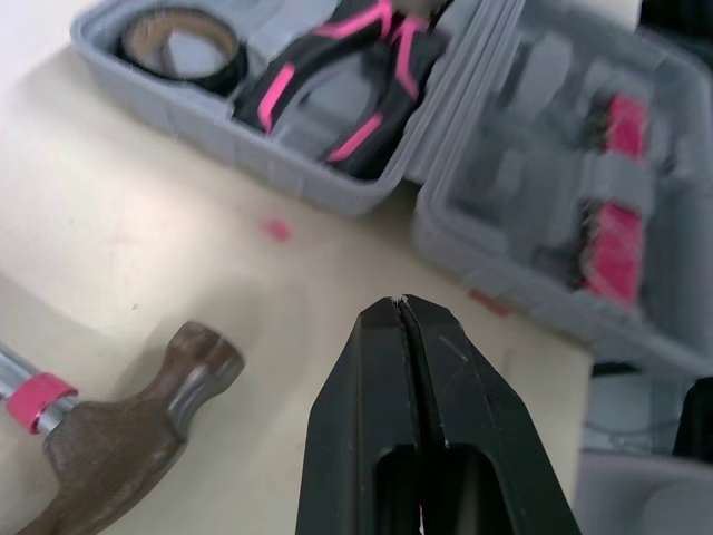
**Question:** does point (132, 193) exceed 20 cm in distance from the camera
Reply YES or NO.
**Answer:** NO

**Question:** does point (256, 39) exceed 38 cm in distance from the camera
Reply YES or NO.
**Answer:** NO

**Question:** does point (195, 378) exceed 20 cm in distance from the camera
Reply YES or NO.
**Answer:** NO

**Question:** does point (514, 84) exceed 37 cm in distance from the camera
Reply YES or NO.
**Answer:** NO

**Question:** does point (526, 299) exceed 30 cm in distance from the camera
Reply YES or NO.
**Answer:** NO

